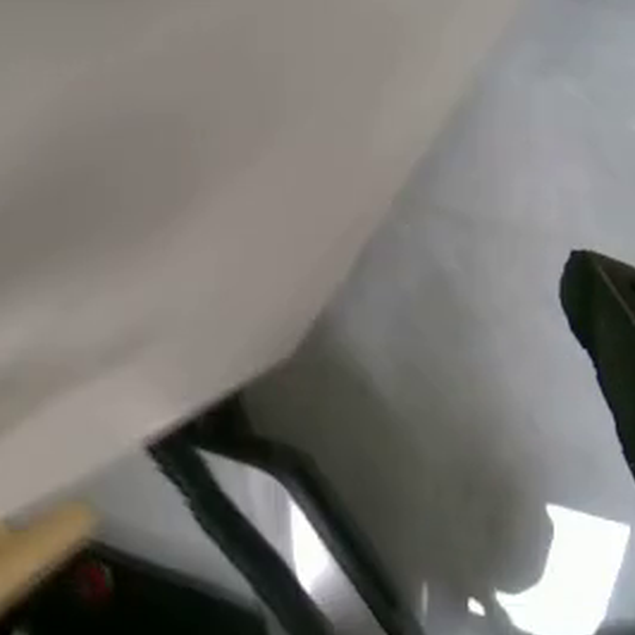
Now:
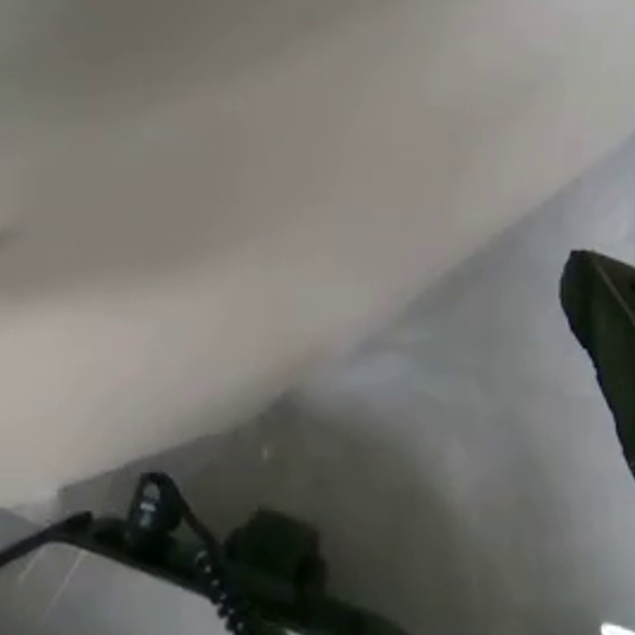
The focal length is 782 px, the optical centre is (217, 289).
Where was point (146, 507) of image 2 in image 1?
hidden
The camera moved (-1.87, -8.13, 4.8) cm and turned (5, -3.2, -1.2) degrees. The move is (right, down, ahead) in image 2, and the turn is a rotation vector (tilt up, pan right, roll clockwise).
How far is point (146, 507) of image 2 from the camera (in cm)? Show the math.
In image 1: hidden, so can't triangulate
Estimated depth ≈ 52.3 cm
